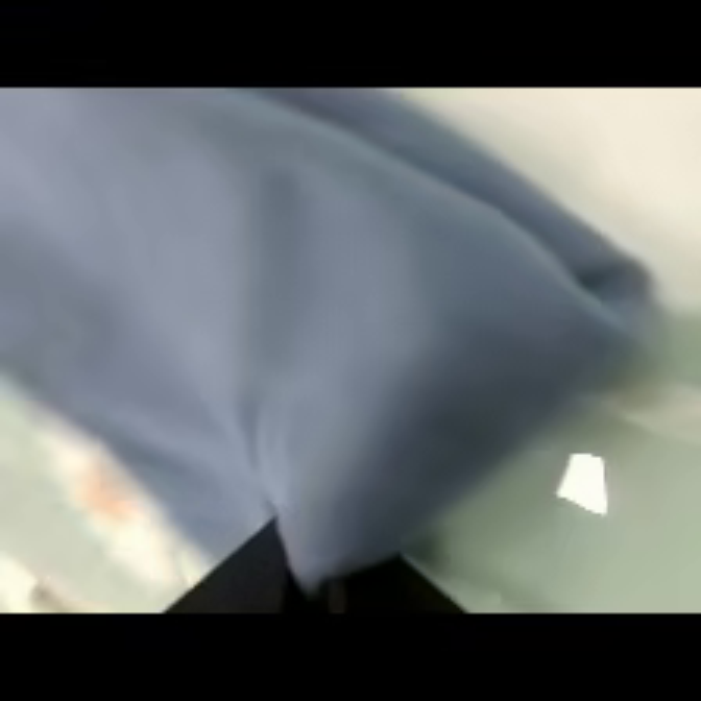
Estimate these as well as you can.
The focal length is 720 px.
* **distance from camera to pixel (x=690, y=327):** 14 cm
* **pixel (x=693, y=499) z distance from camera:** 15 cm
* **Distance (pixel (x=649, y=564), pixel (x=690, y=327)):** 6 cm
* **distance from pixel (x=693, y=499) to pixel (x=208, y=586):** 10 cm
* **Distance (pixel (x=693, y=352), pixel (x=627, y=577)):** 6 cm
* **pixel (x=649, y=564) z-depth:** 17 cm
